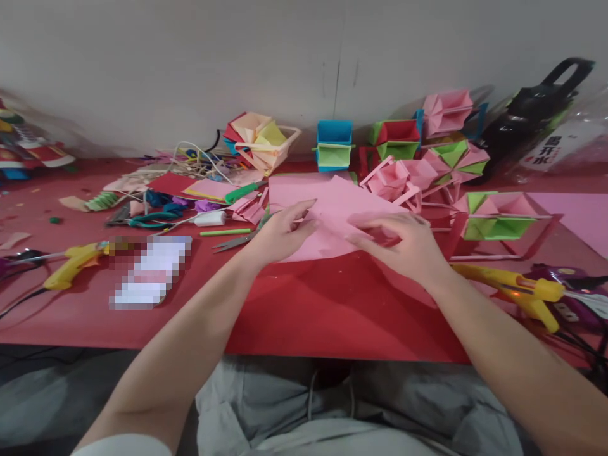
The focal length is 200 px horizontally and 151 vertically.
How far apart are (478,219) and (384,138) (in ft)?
0.947

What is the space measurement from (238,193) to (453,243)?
43.6 centimetres

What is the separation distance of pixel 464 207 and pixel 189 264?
50.6cm

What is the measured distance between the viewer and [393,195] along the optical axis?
1.353 feet

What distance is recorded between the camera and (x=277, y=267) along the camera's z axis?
35.1cm

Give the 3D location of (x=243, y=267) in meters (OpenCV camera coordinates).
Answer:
(-0.074, 0.065, 0.245)

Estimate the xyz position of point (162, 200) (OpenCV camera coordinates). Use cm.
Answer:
(-33.8, -8.6, 48.1)

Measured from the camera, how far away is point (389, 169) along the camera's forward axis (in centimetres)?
39.8

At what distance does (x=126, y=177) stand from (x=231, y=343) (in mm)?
630

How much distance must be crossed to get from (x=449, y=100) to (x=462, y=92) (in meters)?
0.027

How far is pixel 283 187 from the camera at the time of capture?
506 millimetres

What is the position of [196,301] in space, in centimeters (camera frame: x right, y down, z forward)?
(-12.5, 11.3, 23.5)

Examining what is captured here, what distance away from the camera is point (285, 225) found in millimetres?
263

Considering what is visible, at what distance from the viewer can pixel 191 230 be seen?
1.350ft

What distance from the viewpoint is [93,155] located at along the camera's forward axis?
601 millimetres

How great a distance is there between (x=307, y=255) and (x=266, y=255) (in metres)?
0.073

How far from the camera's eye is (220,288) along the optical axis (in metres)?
0.238

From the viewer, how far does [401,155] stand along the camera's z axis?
0.485 meters
